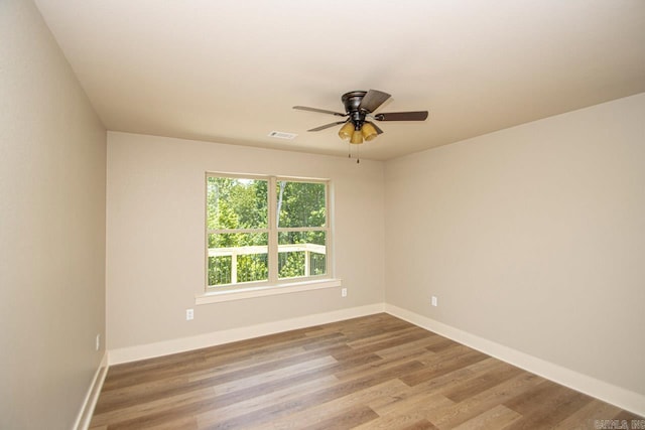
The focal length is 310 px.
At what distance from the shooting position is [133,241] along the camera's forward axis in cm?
339

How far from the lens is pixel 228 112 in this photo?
277 cm

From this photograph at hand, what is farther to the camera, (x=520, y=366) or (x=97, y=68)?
(x=520, y=366)

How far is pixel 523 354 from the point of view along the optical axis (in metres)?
3.15

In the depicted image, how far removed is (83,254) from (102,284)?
931mm

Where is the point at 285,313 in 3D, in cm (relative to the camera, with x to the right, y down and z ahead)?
(-51, 136, 421)

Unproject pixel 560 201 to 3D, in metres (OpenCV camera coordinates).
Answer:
(2.24, -0.12, 2.87)

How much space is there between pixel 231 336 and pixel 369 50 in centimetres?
353

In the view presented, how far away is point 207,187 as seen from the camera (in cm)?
391

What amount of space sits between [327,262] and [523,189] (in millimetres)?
2746

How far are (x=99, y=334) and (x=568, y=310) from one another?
4.39 m

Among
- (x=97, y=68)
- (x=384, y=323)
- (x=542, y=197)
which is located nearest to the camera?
(x=97, y=68)

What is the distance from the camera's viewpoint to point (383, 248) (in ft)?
16.6

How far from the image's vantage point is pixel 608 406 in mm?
2480

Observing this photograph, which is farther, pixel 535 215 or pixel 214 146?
pixel 214 146

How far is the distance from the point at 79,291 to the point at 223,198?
203 centimetres

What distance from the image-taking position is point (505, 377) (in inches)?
116

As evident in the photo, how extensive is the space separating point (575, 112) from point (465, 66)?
157 cm

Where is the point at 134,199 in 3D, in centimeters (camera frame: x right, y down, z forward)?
(-209, -17, 340)

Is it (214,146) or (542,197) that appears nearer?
(542,197)

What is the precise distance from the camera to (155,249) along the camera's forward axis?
3.50 metres

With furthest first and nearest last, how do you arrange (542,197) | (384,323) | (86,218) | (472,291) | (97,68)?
1. (384,323)
2. (472,291)
3. (542,197)
4. (86,218)
5. (97,68)

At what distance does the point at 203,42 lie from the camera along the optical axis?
1.70 meters
